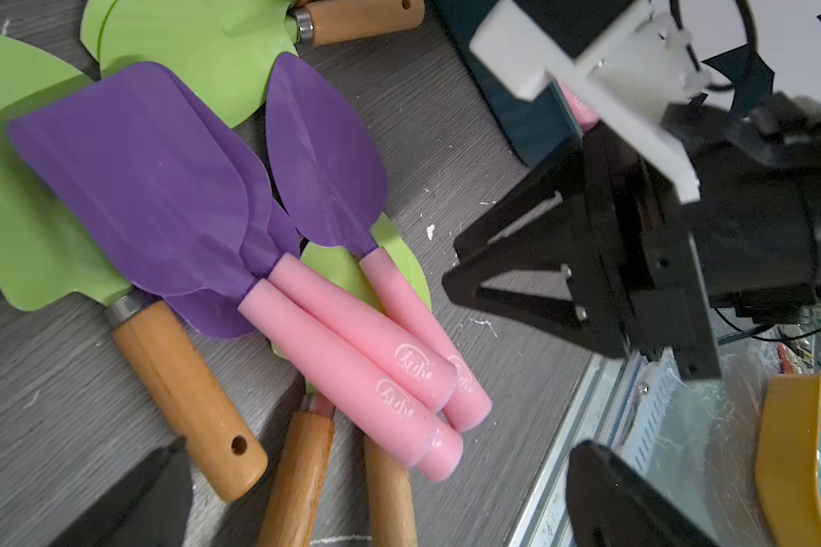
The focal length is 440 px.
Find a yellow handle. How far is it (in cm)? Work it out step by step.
Location: (224, 447)
Edges: (136, 314), (250, 488)
Size in the image = √((250 - 136)² + (488 - 314)²) = 208 px
Real size ≈ 7.7 cm
Distance from the camera = focal length · real size / size in the image = 440 · 7.7 / 208 = 16.3 cm
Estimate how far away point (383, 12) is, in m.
0.266
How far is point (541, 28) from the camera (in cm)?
14.4
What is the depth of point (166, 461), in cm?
9.3
